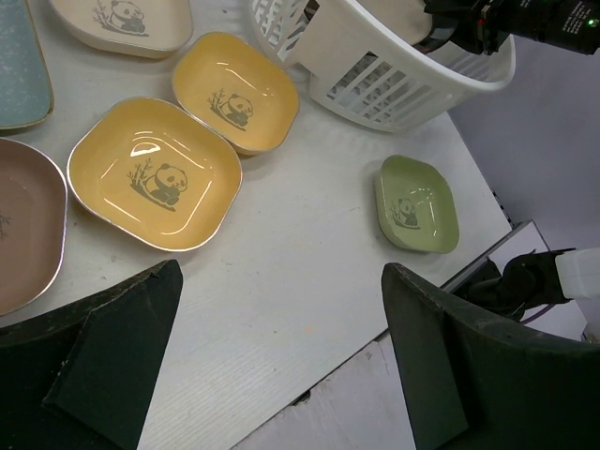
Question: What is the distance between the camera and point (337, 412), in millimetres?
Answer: approx. 396 millimeters

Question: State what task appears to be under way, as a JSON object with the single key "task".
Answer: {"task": "sorting or moving dishes between a table and a basket"}

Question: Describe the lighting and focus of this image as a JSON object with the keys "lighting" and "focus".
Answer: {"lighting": "indoor, somewhat dim, with bright reflections on glossy surfaces", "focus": "mostly sharp"}

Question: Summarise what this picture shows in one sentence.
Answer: Colourful panda-printed dishes sit on a pale table near a white plastic basket, with dark gripper fingers in the foreground and parts of other robotic equipment at the right.

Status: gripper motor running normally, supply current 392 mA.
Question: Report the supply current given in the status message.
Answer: 392 mA

